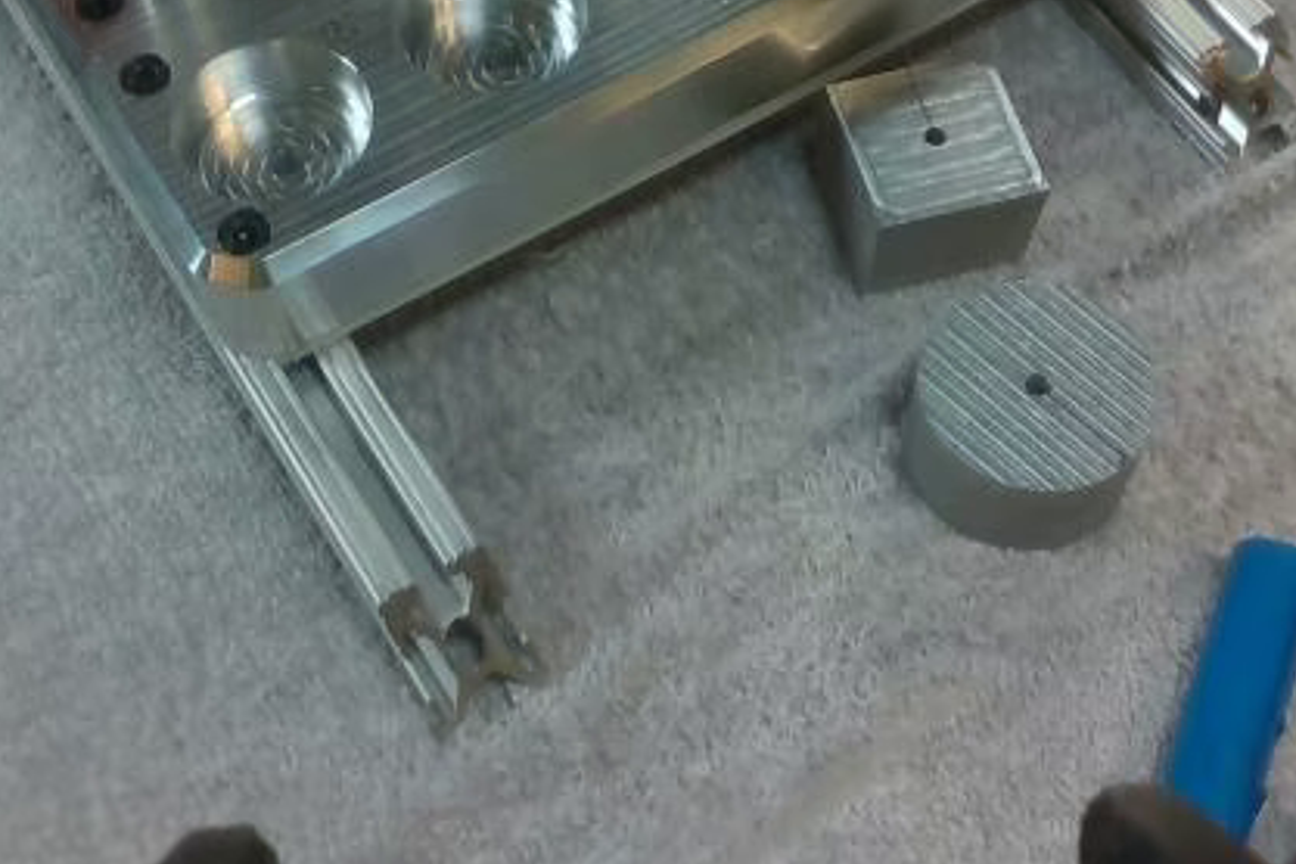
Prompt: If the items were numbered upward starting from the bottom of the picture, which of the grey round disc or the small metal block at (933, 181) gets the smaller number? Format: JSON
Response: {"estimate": "the grey round disc"}

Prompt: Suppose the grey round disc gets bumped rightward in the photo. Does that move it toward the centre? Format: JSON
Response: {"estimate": "no"}

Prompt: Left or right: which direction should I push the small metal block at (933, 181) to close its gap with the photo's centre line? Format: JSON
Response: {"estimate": "left"}

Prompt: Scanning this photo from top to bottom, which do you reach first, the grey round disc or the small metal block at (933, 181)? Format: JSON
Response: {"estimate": "the small metal block"}

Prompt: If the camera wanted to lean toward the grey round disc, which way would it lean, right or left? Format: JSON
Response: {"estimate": "right"}

